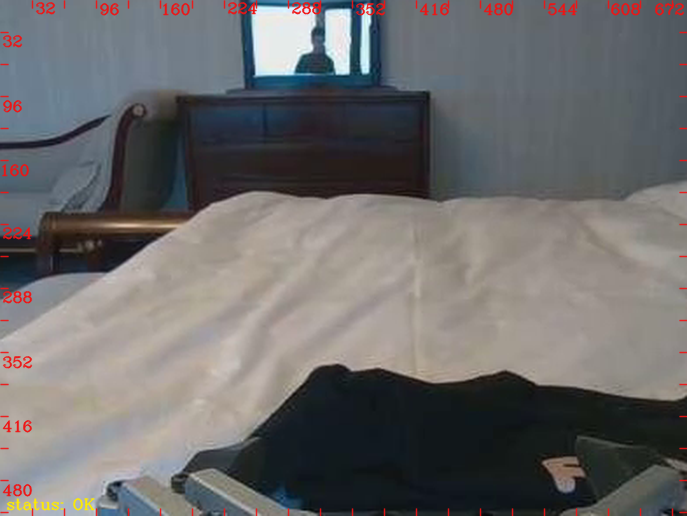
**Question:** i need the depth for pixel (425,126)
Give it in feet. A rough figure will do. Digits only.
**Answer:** 11

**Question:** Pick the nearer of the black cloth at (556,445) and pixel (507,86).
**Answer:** black cloth at (556,445)

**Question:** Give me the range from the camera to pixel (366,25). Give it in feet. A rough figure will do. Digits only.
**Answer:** 12

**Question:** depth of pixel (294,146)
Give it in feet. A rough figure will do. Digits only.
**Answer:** 11

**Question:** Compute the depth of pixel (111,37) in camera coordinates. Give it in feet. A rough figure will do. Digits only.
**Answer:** 12

